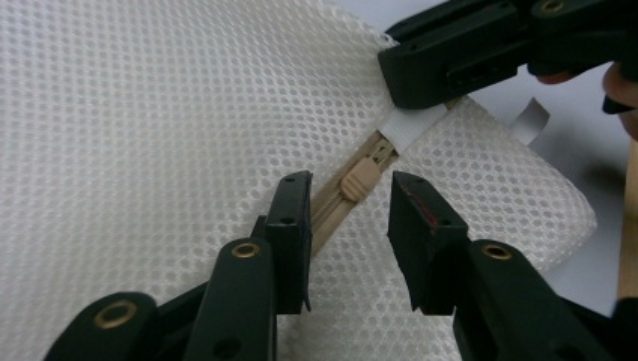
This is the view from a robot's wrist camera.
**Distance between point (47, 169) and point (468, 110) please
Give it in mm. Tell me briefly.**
Estimated: 154 mm.

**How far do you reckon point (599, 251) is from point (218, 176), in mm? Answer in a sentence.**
It's about 175 mm.

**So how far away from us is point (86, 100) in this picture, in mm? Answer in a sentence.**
It's roughly 119 mm from the lens.

